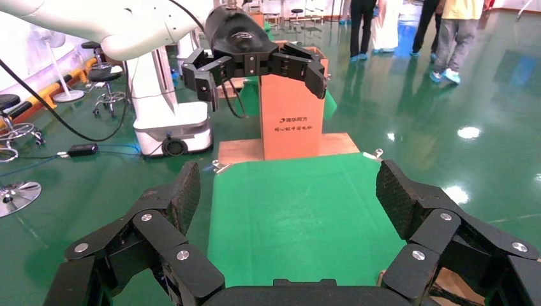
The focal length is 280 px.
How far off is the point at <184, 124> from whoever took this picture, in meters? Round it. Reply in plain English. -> The camera sees the point at <184, 124> at a depth of 2.22 meters.
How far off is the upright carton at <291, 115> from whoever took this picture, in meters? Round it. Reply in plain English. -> The camera sees the upright carton at <291, 115> at a depth of 1.88 meters.
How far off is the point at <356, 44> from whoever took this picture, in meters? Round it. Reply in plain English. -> The camera sees the point at <356, 44> at a depth of 4.01 meters.
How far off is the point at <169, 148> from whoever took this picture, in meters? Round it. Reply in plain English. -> The camera sees the point at <169, 148> at a depth of 2.30 meters.
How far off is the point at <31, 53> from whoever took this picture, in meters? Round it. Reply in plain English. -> The camera sees the point at <31, 53> at a depth of 3.20 meters.
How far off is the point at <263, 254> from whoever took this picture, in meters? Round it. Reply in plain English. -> The camera sees the point at <263, 254> at a depth of 0.67 meters.
